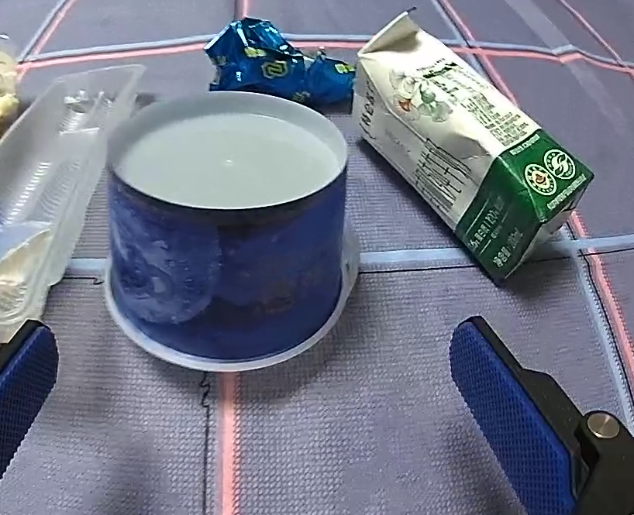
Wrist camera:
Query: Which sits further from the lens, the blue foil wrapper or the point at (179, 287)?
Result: blue foil wrapper
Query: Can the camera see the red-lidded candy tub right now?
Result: nope
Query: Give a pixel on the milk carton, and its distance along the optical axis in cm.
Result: (472, 156), 16 cm
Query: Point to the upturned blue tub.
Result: (228, 234)
